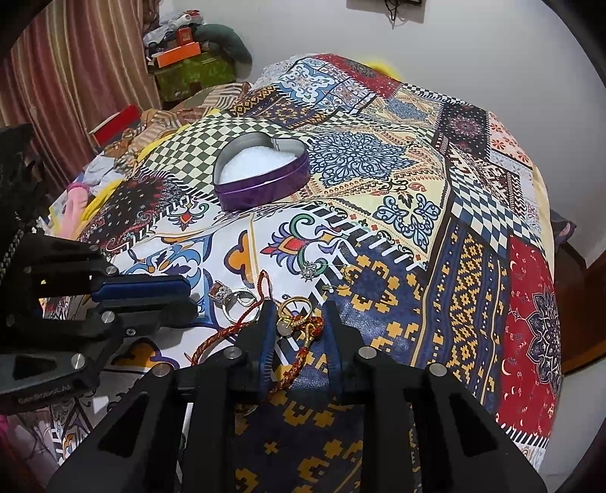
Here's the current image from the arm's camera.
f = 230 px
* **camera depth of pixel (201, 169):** 0.281 m.
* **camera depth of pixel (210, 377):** 0.064 m.
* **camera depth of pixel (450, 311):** 0.137 m.
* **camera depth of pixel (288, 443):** 0.076 m.
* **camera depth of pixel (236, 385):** 0.066 m.
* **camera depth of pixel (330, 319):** 0.103 m.
